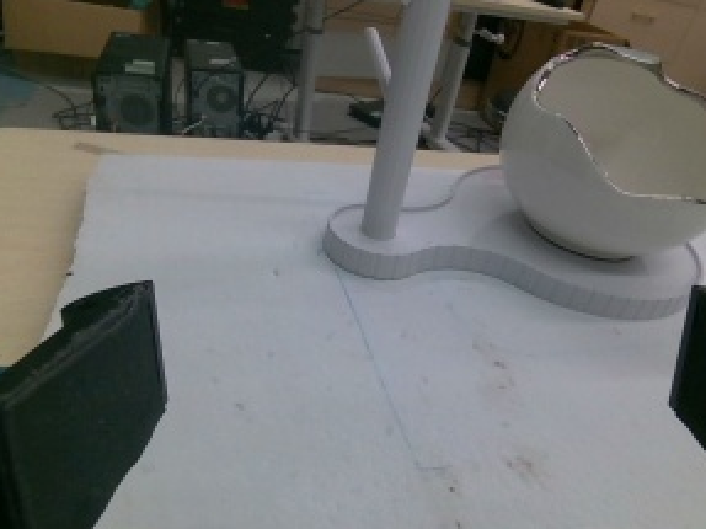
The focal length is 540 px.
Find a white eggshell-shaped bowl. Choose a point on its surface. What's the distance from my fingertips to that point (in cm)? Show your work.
Where the fingertips would meet: at (409, 310), depth ≈ 11.4 cm
White eggshell-shaped bowl: at (623, 158), depth ≈ 36.9 cm
Forward = object depth - fingertip depth = 36.9 - 11.4 = 25.5 cm
Right of the fingertips ≈ 17.0 cm
Down from the fingertips ≈ -8.9 cm
Straight-line distance = √(forward² + right² + down²) = √(25.5² + 17.0² + (-8.9)²) = 31.9 cm
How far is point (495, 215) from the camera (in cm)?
34.9
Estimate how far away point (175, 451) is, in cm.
18.9
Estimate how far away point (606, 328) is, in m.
0.294
